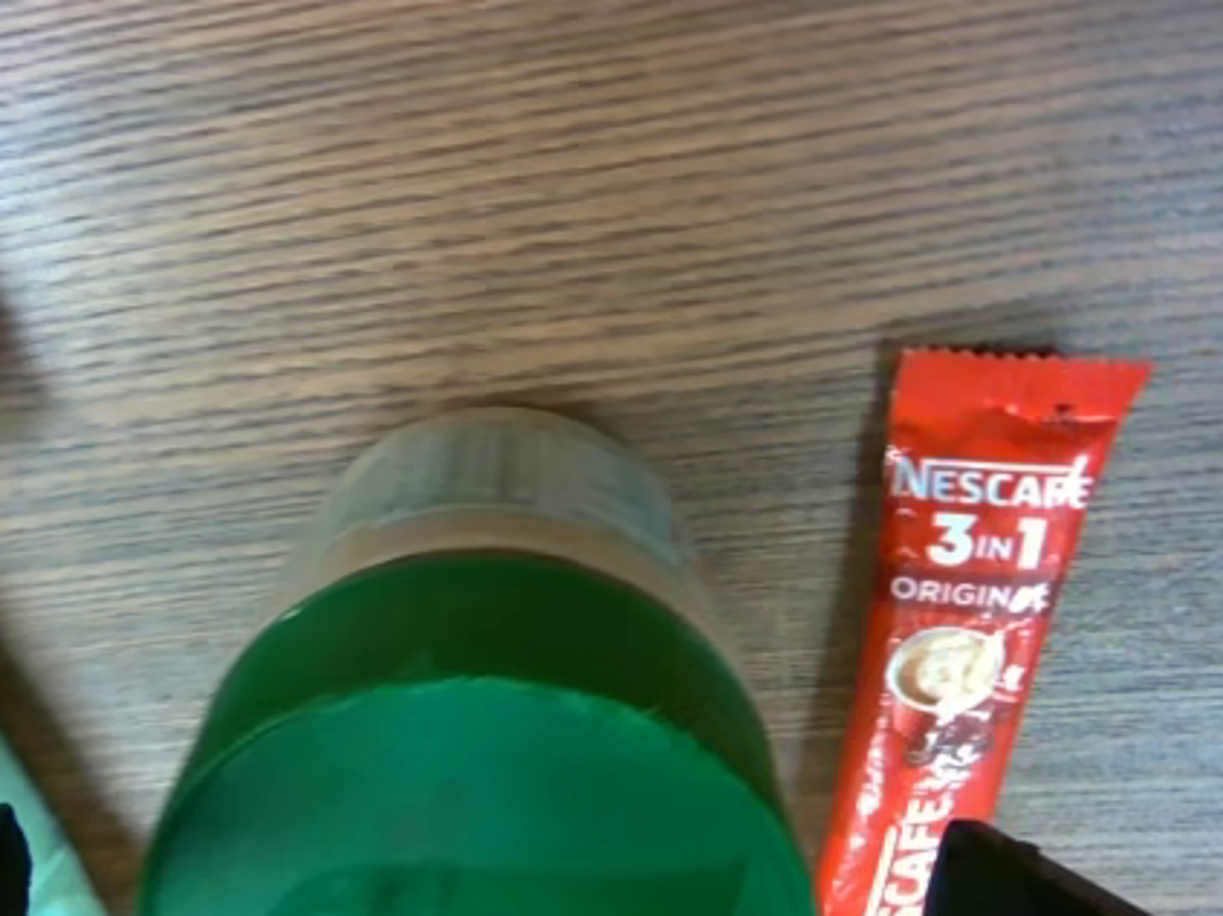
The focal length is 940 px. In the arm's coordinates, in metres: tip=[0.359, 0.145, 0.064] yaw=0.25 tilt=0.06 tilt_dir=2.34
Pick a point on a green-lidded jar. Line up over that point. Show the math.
Green-lidded jar: pixel (475, 856)
Where the gripper would land: (475, 861)
Offset right in the image ≈ 0.001 m
Offset up in the image ≈ 0.012 m
Image right, in the arm's axes = (cos(yaw), sin(yaw)) = (cos(0.25), sin(0.25)) = (0.969, 0.247)
Image up, in the arm's axes = (-sin(yaw), cos(yaw)) = (-0.247, 0.969)
Move = offset right × image right + offset up × image up = 0.001 × (0.969, 0.247) + 0.012 × (-0.247, 0.969) = (-0.002, 0.012) m
Target = tip + move = (0.359, 0.145) + (-0.002, 0.012) = (0.357, 0.157) m
Length of the move = √((-0.002)² + 0.012²) = 0.012 m
Already lined up (within 0.02 m)? 0.012 < 0.02, so yes
